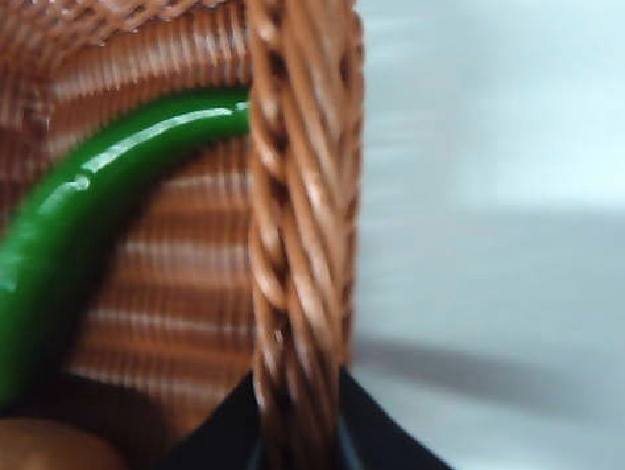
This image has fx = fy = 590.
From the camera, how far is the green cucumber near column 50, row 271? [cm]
Around 20.2cm.
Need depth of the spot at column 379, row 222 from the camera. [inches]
Around 7.6in.
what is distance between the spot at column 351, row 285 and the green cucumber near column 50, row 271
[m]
Around 0.123m.
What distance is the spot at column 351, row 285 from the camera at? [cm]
Around 12.8cm.
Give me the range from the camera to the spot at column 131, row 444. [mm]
Around 196mm.
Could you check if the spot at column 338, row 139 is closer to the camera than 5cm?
No.
